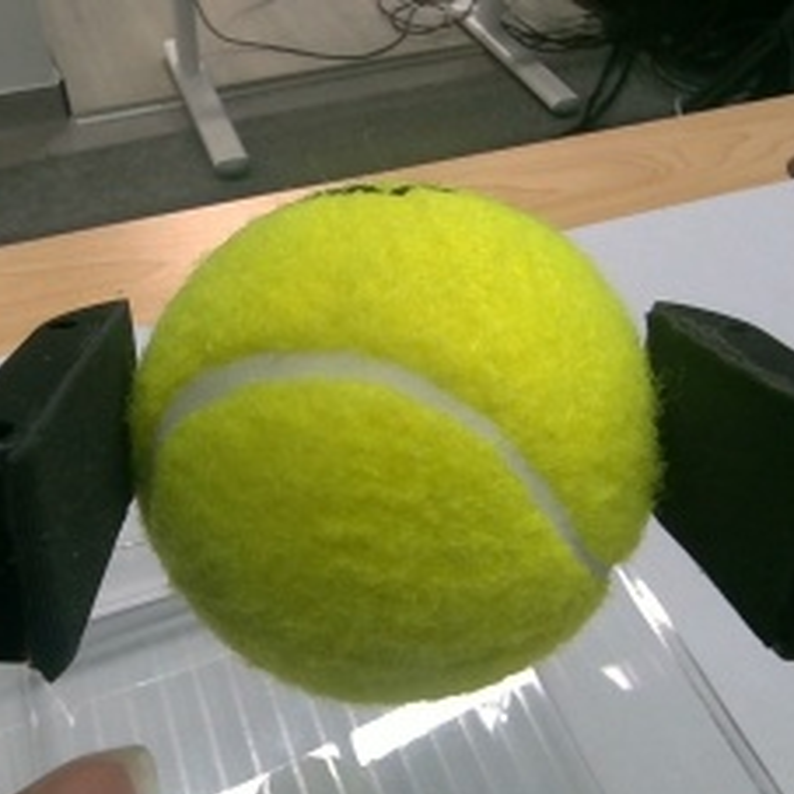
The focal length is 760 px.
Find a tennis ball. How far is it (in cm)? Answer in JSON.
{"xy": [393, 410], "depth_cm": 6.6}
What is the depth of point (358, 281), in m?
0.070
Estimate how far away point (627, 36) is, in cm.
191.4
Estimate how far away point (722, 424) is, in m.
0.086
